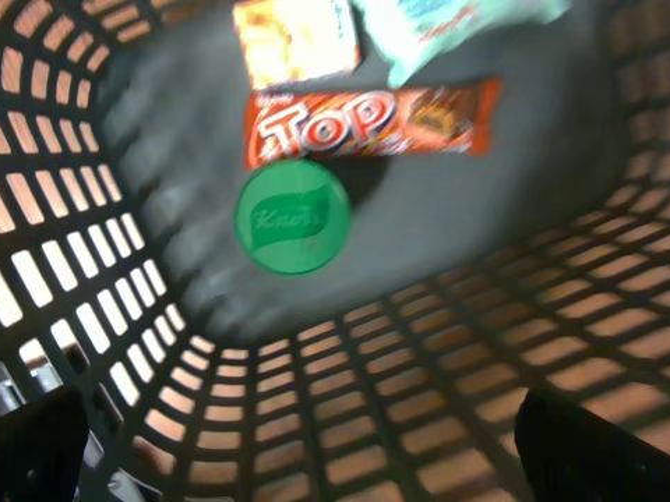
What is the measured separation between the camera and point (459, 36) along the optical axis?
29.9 centimetres

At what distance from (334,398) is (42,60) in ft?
0.795

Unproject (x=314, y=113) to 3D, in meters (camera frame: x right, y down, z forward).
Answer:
(-0.014, -0.093, 0.308)

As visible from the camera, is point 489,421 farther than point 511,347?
No

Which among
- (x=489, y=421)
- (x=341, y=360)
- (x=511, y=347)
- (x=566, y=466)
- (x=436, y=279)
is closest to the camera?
(x=566, y=466)

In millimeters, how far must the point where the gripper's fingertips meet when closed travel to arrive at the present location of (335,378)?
172

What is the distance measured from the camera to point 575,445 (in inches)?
3.15

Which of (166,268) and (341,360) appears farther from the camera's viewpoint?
(166,268)

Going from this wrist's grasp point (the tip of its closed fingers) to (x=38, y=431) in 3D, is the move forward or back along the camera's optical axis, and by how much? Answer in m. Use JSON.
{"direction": "back", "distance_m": 0.017}

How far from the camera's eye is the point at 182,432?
241 millimetres

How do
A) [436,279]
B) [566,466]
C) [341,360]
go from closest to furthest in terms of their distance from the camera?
1. [566,466]
2. [341,360]
3. [436,279]

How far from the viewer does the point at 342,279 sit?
345 millimetres

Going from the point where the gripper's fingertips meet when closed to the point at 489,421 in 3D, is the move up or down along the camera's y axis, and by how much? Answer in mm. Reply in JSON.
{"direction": "down", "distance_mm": 38}

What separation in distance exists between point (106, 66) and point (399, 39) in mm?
189

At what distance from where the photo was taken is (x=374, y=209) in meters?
0.340

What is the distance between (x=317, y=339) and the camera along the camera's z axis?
1.032ft

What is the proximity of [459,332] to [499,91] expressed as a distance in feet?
0.597

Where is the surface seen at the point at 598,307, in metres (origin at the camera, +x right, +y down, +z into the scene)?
(0.133, 0.029, 0.240)

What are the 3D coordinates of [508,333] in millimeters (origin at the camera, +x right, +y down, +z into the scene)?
(90, 43, 245)

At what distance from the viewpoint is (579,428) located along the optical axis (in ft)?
0.261

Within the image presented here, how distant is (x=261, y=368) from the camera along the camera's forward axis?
30.3cm

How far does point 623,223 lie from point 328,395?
0.222 meters

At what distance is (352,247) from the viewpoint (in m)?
0.342

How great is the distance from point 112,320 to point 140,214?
9.9 centimetres

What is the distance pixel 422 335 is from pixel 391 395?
0.053 metres

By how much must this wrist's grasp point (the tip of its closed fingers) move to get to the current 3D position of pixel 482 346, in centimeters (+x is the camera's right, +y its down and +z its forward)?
(8.5, 1.6, 14.9)
